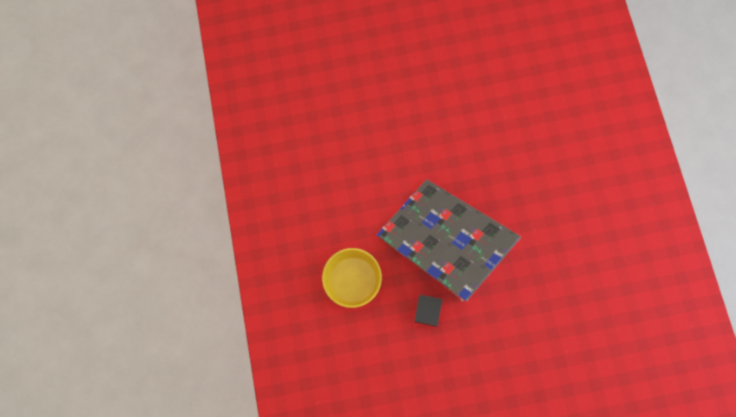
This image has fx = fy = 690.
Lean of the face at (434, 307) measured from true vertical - 90°
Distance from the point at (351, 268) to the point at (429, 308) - 0.122 m
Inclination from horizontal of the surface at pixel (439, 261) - 29°
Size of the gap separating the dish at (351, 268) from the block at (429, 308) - 0.054 m
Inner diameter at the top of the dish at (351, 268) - 0.076 m
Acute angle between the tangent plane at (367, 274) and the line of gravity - 90°
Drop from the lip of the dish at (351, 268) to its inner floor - 0.023 m
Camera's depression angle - 76°
